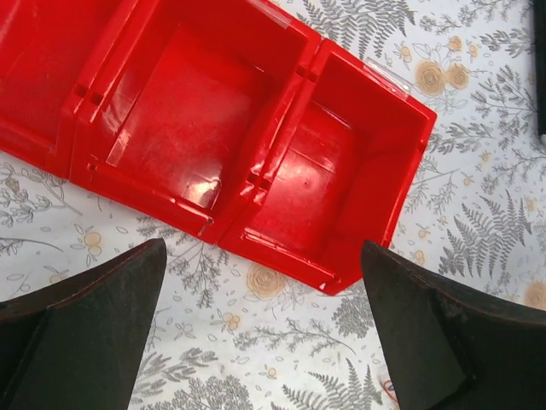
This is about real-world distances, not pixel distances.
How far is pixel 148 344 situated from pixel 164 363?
0.022m

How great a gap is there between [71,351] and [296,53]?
10.04 inches

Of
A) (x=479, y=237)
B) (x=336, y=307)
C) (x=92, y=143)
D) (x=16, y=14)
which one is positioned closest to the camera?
(x=92, y=143)

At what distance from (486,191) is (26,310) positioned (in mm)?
461

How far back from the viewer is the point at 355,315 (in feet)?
1.146

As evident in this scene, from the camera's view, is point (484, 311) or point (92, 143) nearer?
point (484, 311)

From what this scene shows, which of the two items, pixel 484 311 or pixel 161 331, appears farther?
pixel 161 331

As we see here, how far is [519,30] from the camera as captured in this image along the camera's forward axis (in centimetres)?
41.7

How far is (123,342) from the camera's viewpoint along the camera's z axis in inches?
4.20

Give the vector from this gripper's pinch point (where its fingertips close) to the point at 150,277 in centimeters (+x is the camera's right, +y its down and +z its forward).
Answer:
(-4.4, 0.9, -1.8)

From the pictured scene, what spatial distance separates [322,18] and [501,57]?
0.244 metres

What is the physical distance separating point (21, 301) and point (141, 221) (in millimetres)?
216

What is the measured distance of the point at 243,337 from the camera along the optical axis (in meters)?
0.315

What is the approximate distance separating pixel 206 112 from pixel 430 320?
0.866 feet

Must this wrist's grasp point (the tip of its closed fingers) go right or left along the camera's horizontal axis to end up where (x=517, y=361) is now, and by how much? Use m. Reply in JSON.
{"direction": "right", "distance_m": 0.045}

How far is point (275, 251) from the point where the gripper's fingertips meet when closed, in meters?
0.130

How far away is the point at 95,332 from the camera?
89mm

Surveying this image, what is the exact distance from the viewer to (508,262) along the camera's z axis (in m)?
0.412

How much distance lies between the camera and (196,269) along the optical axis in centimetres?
30.3

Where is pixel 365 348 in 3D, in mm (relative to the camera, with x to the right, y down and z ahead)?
(105, 149, 353)

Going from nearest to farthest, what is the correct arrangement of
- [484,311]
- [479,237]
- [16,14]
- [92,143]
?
[484,311], [92,143], [16,14], [479,237]

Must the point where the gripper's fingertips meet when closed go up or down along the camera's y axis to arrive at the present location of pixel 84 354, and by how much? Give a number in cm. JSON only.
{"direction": "down", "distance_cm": 1.9}

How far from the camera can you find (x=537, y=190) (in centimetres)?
42.7

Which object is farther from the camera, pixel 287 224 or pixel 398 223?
pixel 398 223

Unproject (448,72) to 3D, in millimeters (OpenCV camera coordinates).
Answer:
(212, -158, 385)

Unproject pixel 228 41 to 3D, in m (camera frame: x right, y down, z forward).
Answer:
(-0.033, -0.146, 0.292)

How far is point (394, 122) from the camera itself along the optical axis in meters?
0.300
